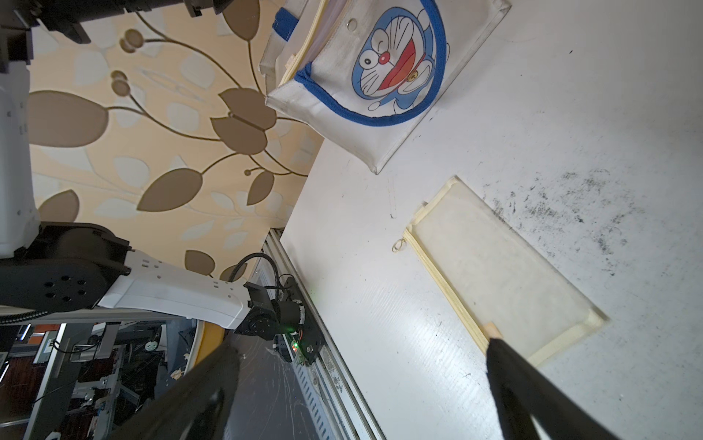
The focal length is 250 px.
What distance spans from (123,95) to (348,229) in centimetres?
52.3

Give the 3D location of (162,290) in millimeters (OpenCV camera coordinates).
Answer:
(-284, 102, 357)

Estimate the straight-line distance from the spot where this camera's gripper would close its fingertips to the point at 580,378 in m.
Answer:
0.271

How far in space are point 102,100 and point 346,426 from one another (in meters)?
0.732

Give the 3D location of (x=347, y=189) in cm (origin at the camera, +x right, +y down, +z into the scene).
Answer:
(-2.2, -5.5, 56.3)

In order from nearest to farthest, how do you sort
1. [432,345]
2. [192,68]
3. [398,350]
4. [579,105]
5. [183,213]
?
[579,105] < [432,345] < [398,350] < [192,68] < [183,213]

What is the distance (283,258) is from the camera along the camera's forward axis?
0.711m

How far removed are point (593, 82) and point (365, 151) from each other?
1.033 feet

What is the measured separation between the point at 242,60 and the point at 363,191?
0.410 meters

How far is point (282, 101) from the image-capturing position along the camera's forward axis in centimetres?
34.5

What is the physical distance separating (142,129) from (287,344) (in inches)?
21.53

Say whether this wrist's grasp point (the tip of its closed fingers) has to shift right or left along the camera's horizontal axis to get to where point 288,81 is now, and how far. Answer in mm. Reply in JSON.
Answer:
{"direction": "left", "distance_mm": 87}

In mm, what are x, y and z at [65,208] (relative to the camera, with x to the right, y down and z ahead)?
(-631, -13, 530)

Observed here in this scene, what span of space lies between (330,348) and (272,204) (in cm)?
46.0

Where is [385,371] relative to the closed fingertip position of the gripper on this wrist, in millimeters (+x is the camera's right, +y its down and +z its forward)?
(43, 179, 295)

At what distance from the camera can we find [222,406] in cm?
8.7

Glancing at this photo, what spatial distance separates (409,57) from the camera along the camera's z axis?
1.153 feet

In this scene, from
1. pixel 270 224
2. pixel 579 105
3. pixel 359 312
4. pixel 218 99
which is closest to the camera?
pixel 579 105

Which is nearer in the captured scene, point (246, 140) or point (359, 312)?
point (359, 312)

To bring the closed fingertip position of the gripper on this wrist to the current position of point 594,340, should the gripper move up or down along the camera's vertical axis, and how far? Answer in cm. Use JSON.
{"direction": "down", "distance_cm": 6.0}

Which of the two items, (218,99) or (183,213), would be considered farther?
(183,213)

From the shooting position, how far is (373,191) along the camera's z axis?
1.634 feet

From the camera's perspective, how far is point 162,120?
546mm

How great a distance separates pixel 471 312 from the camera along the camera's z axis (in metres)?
0.315

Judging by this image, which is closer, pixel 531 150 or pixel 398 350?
pixel 531 150

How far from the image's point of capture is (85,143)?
0.499 m

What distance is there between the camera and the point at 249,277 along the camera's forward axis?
846mm
